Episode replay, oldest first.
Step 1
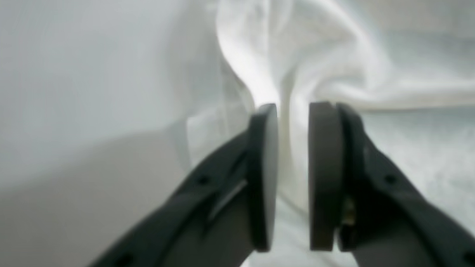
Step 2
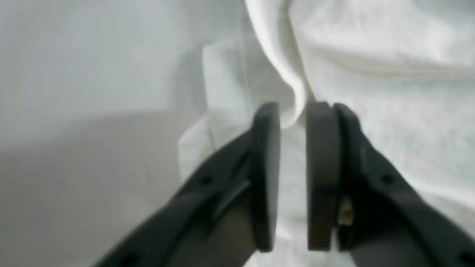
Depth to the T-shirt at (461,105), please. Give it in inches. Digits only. 5.8
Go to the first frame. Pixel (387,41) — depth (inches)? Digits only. 5.1
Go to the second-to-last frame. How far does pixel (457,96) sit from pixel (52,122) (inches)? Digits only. 8.0
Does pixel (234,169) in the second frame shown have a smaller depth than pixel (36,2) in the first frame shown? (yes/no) yes
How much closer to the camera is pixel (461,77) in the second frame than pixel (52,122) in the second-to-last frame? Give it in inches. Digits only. 2.6
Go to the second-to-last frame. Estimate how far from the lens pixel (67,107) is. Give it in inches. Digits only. 8.1
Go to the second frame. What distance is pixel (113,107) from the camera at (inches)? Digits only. 8.3
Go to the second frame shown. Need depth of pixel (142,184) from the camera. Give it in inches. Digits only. 8.6
